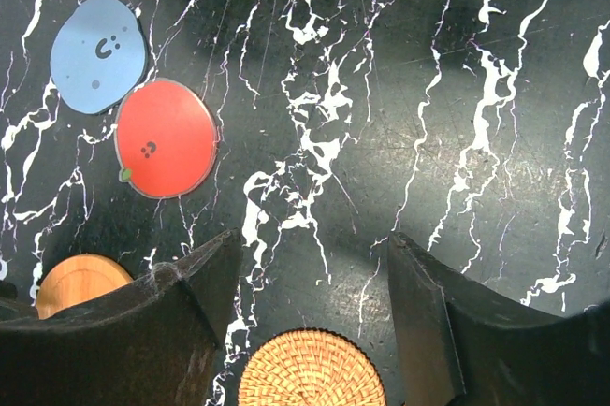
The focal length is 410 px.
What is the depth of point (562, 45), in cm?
24.5
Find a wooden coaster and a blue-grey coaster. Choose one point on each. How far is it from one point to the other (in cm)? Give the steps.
Wooden coaster: pixel (87, 276), depth ≈ 30.0 cm
Blue-grey coaster: pixel (98, 54), depth ≈ 30.9 cm
Offset in the image plane ≈ 16.8 cm
Depth offset = 30.9 − 30.0 = 0.9 cm
Total distance = √(offset in the image plane² + depth offset²) = √(16.8² + 0.9²) = 16.8 cm
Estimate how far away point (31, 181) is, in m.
0.319
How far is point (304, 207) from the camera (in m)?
0.275
